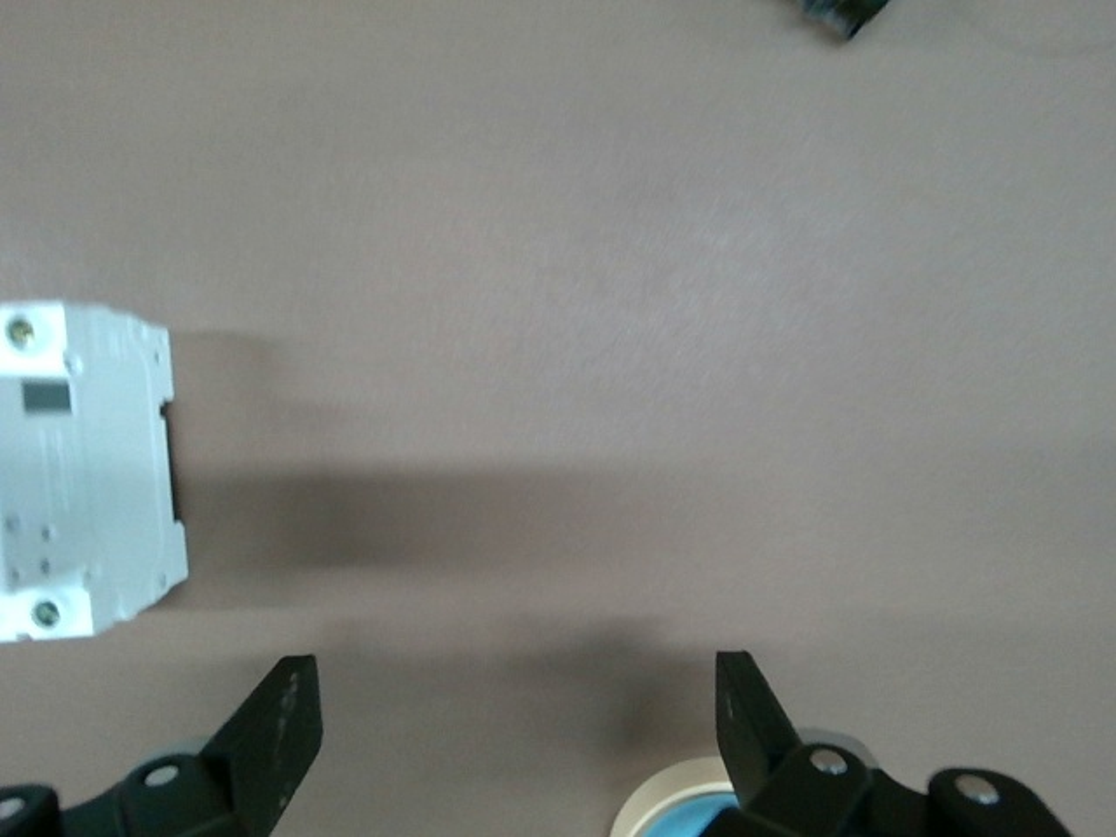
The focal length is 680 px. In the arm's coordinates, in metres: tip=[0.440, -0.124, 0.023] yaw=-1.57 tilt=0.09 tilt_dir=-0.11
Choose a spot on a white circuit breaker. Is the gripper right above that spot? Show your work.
White circuit breaker: pixel (91, 527)
Spot straight below the gripper: (522, 624)
Error right in the picture: about -0.098 m
Error up in the picture: about 0.036 m
Picture right, in the arm's axes = (cos(yaw), sin(yaw)) = (cos(-1.57), sin(-1.57)) = (0.001, -1.000)
Picture up, in the arm's axes = (-sin(yaw), cos(yaw)) = (1.000, 0.001)
Move = error right * picture right + error up * picture up = -0.098 * (0.001, -1.000) + 0.036 * (1.000, 0.001) = (0.036, 0.098) m
New position = tip + move = (0.440, -0.124) + (0.036, 0.098) = (0.476, -0.026) m
Length of the move = sqrt(0.036^2 + 0.098^2) = 0.104 m
Lined up (within 0.02 m)? 0.104 >= 0.02, so no
